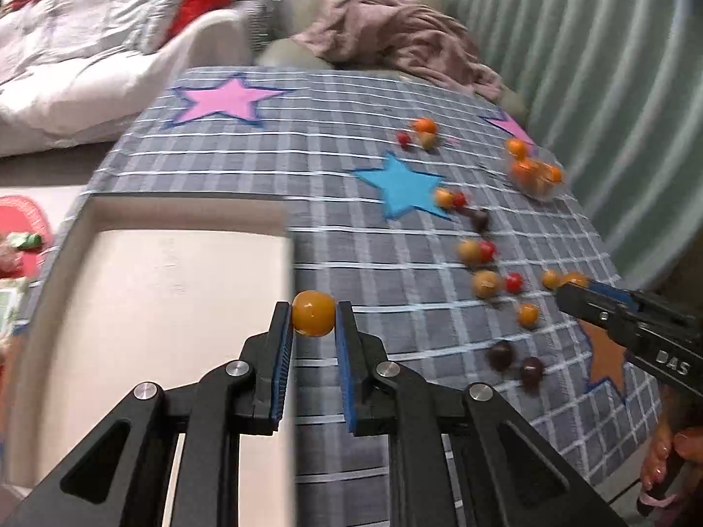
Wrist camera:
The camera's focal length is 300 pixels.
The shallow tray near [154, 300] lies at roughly 22cm from the camera.
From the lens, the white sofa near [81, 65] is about 86cm away.
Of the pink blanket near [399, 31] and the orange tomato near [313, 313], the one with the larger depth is the pink blanket.
